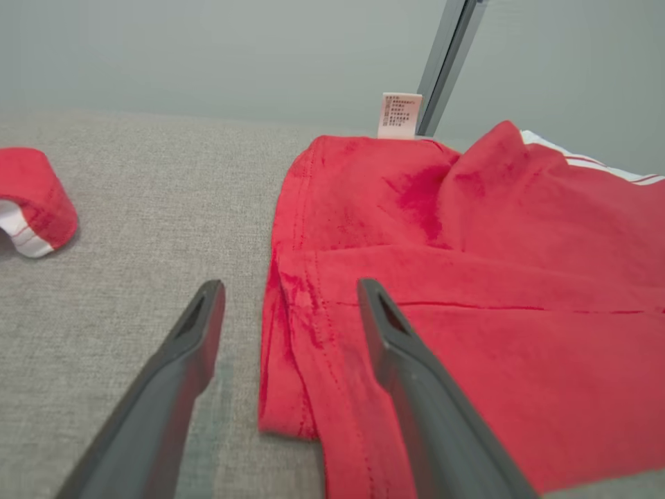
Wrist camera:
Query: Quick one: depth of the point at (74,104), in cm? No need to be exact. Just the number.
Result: 51
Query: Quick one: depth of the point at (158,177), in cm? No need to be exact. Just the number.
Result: 21
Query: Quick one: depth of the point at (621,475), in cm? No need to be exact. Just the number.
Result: 12
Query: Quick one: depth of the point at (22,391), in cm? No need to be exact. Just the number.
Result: 10
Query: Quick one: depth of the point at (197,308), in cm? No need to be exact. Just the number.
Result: 9
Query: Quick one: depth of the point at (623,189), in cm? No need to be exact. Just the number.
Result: 28
